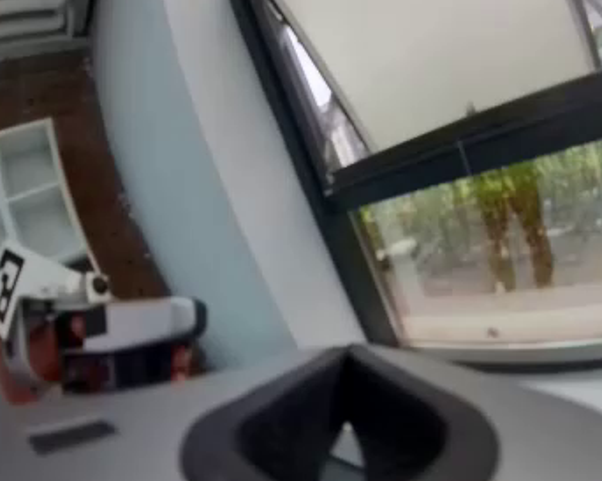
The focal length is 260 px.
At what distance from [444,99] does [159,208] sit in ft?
3.829

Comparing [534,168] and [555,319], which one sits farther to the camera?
[555,319]

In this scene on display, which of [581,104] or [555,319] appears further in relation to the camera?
[555,319]

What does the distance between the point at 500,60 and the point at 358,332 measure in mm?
967

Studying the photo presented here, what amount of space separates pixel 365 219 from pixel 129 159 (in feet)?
3.847

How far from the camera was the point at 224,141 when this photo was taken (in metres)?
0.643

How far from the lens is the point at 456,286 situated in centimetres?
85.3

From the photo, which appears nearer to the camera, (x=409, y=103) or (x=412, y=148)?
(x=412, y=148)

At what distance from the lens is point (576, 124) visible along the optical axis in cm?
30.2

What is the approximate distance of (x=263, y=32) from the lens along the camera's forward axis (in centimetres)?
69.7

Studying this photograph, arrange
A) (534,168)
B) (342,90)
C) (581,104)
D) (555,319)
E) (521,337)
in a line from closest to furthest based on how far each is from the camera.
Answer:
(581,104) → (534,168) → (555,319) → (521,337) → (342,90)

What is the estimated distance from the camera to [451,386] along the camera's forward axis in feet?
0.225

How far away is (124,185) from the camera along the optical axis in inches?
58.66

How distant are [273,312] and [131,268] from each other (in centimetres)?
120.6

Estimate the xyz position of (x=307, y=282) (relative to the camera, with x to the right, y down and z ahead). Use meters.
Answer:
(0.016, 0.121, 0.754)

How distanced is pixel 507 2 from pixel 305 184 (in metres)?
0.788

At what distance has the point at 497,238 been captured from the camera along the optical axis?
2.225ft

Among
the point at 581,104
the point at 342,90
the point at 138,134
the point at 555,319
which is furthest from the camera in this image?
the point at 138,134

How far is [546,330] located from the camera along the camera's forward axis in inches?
23.93

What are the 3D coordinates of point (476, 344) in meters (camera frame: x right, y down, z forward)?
(0.579, 0.368, 0.752)

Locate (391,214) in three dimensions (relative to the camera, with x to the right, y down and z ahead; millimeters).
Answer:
(321, -92, 896)

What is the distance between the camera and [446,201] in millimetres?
742

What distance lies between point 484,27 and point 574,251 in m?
0.697
